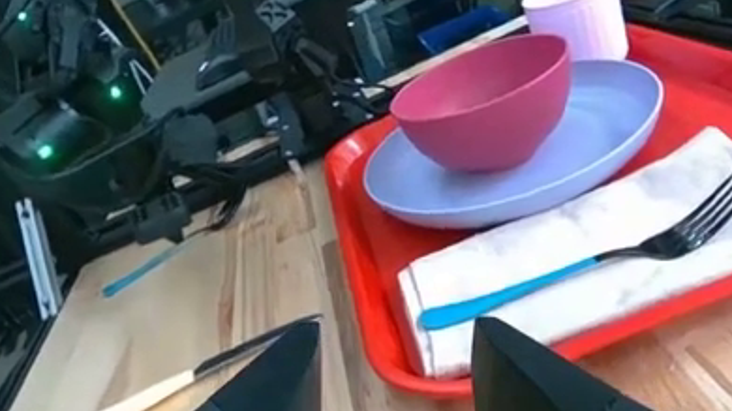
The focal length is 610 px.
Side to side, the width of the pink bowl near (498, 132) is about 5.0 inches.
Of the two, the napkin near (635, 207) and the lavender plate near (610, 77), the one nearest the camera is the napkin.
